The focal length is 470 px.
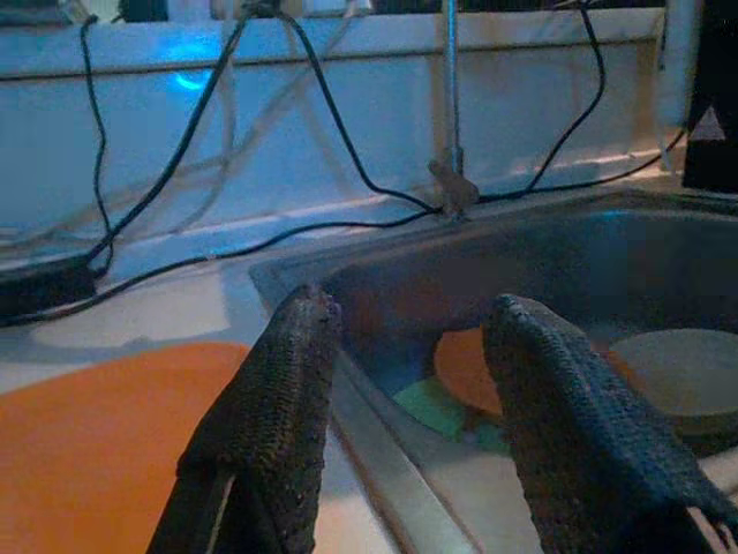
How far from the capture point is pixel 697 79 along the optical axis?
574 millimetres

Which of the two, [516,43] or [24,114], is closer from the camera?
[24,114]

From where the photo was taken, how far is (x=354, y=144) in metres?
0.559

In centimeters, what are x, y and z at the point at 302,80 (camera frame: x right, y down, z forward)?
(-8.4, -22.1, 50.9)

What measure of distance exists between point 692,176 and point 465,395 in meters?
0.437

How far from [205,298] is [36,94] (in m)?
0.239

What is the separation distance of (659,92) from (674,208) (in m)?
0.175

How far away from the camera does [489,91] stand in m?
0.610

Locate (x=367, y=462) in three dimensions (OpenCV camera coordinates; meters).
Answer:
(-0.005, 0.081, 0.205)

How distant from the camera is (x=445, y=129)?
0.552m

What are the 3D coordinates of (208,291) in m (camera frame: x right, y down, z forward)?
(-0.161, 0.011, 0.437)

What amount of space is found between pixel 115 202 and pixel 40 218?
0.068 m

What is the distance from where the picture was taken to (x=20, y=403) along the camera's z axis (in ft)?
0.851

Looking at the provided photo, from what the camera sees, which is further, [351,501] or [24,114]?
[24,114]

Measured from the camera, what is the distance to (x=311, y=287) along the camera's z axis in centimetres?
10.3

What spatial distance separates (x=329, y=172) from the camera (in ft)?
1.845

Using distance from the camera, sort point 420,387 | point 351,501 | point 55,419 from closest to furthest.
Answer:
point 351,501
point 55,419
point 420,387

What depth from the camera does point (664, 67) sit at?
0.611 meters

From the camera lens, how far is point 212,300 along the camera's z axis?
0.416 m

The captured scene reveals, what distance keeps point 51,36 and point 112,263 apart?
0.210 metres

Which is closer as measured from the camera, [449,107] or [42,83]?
[42,83]

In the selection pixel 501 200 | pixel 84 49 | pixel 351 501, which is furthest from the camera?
pixel 501 200

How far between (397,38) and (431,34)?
0.144ft
